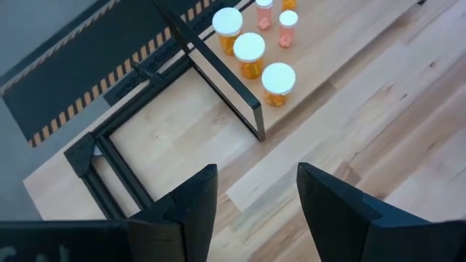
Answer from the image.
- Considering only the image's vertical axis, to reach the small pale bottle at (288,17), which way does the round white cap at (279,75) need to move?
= up
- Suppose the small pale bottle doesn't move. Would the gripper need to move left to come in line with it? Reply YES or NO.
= NO
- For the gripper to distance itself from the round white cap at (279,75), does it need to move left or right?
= left
